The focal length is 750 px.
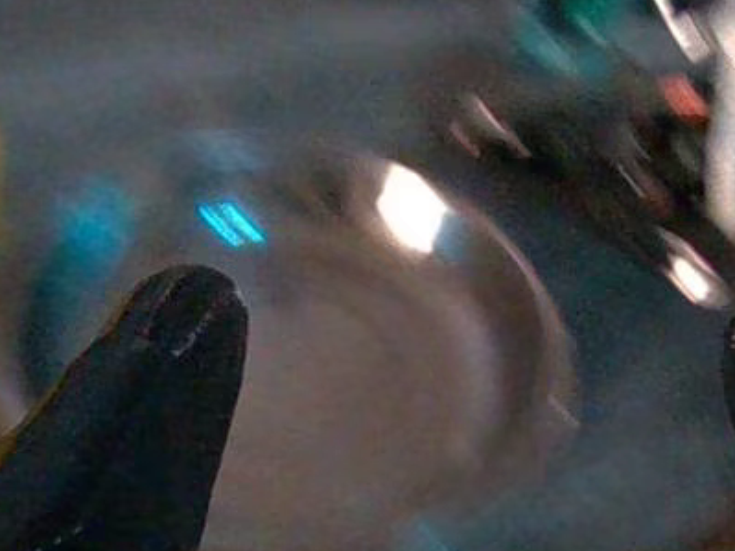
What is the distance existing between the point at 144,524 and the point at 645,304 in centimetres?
24.9

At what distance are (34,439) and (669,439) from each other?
0.711 ft

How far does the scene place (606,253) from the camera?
0.303 meters

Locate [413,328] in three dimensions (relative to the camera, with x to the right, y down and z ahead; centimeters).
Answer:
(1.6, 1.8, 24.8)

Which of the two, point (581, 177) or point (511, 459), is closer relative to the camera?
point (511, 459)

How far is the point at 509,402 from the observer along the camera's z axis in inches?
8.99

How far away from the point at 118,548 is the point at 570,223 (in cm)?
27.4

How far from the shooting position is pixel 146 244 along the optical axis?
0.799 feet

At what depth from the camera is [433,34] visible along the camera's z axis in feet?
1.418

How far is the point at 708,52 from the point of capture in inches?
10.50

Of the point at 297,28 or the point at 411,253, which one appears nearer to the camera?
the point at 411,253

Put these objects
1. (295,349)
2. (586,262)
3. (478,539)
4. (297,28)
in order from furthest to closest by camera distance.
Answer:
(297,28) → (586,262) → (295,349) → (478,539)

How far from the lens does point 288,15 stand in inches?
16.33

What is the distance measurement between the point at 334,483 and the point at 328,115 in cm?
19.1

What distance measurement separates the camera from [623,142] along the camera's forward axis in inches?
11.50

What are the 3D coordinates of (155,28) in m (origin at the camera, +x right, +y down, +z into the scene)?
(-0.104, -0.122, 0.379)

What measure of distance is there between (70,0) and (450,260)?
0.825 ft

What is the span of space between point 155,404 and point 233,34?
349 millimetres

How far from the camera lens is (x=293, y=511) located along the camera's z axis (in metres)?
0.197

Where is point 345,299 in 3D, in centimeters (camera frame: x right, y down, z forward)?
(-0.7, 0.8, 25.2)

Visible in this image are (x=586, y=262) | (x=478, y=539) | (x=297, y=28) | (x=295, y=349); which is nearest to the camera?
(x=478, y=539)

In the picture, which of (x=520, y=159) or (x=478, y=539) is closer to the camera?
(x=478, y=539)

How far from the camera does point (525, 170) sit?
0.334m
